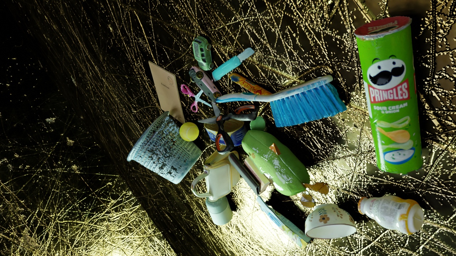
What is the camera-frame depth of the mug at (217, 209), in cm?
125.5
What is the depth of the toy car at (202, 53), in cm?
83.1
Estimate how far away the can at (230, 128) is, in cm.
90.2
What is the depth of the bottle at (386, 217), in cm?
61.6
